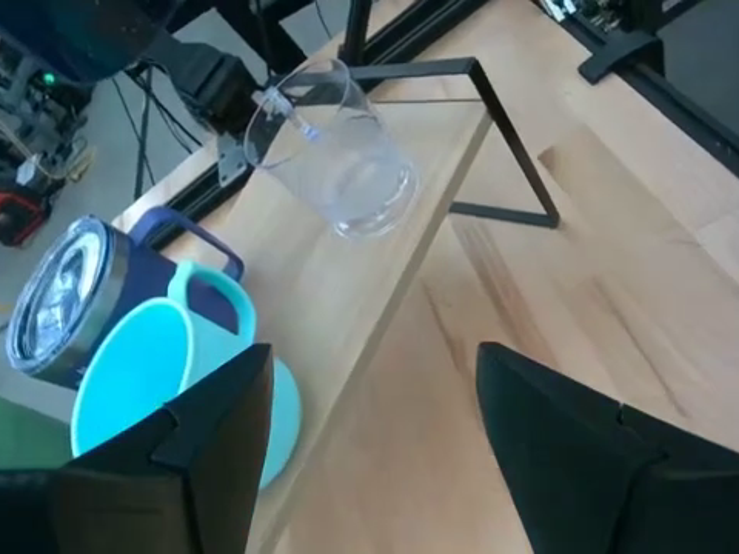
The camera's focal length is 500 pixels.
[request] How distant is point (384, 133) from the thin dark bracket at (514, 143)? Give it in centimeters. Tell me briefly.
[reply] approx 10.4 cm
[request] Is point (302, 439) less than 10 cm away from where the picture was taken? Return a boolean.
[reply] False
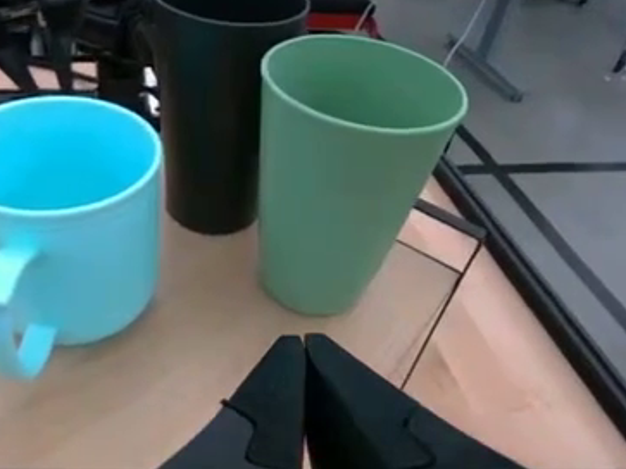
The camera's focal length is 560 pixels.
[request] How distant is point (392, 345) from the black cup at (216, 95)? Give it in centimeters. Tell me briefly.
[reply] approx 15.4 cm
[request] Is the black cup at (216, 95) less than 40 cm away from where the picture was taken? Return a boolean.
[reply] True
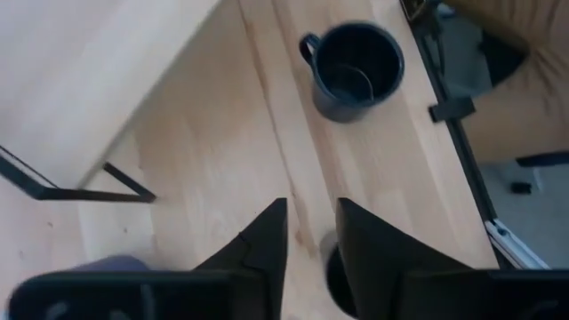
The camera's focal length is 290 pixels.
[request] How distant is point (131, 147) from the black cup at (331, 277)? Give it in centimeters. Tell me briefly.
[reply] approx 31.9 cm
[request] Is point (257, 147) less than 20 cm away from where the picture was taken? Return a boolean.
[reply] False
